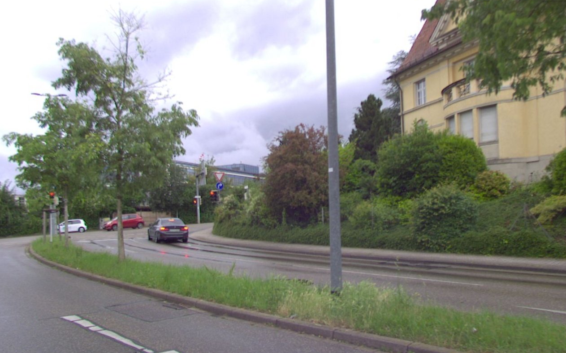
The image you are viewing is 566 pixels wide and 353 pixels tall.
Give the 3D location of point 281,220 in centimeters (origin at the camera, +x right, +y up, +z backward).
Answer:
(-8, -240, -2453)

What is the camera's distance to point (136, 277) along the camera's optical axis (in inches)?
391

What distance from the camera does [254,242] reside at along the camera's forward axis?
78.9 feet

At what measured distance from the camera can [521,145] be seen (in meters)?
21.7

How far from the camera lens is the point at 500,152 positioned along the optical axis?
22.0m

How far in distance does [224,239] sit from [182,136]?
1506 cm

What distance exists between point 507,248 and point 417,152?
630 centimetres

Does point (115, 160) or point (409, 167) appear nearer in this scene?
point (115, 160)

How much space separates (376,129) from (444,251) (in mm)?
13438

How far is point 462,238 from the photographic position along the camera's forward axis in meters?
15.4

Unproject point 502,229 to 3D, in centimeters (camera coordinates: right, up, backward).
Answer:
(761, -178, -1531)

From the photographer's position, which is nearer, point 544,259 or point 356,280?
point 356,280

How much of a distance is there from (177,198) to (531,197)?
46607 mm

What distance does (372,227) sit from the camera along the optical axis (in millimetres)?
18697

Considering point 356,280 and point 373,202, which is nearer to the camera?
point 356,280

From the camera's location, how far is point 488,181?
18.5 metres

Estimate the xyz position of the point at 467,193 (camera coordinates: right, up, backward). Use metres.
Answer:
(6.80, -0.60, -16.38)

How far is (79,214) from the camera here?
2107 inches

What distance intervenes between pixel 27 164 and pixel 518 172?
21884 millimetres

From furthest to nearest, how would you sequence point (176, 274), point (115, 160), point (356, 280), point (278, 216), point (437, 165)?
point (278, 216) > point (437, 165) > point (115, 160) > point (356, 280) > point (176, 274)

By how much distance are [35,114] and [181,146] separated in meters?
8.23

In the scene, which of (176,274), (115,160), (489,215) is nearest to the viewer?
(176,274)

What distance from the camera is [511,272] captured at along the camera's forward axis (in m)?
11.7
